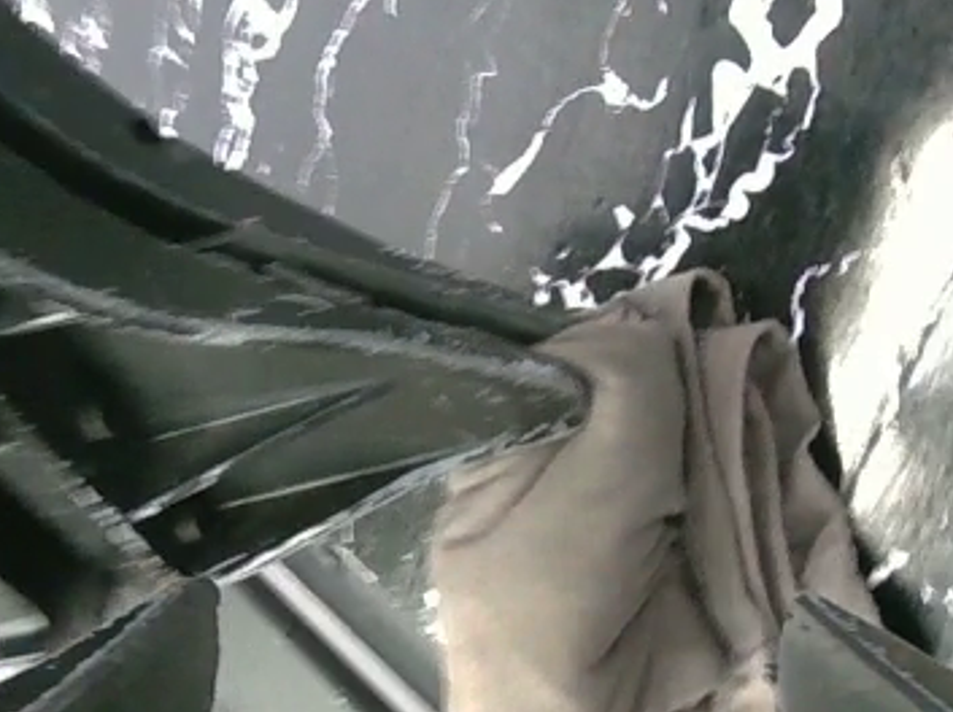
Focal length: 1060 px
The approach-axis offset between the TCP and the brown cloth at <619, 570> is 2.3 centimetres.
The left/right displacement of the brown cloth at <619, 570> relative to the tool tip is 2.2 centimetres to the right.
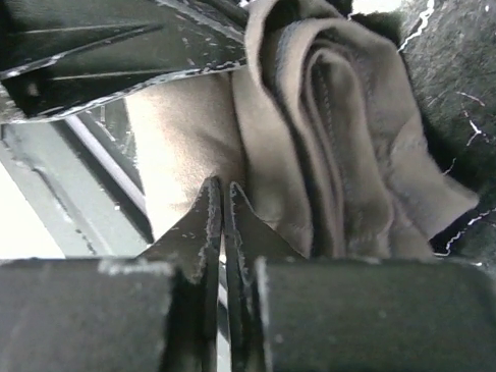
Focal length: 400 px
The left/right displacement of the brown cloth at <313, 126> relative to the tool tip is 2.8 centimetres to the right.
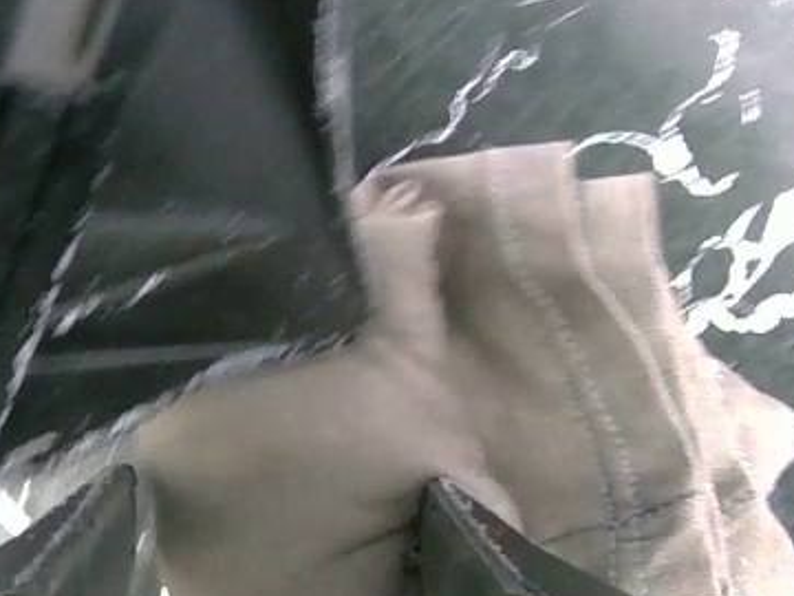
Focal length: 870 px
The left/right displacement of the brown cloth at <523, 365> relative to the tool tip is 4.7 centimetres to the right.
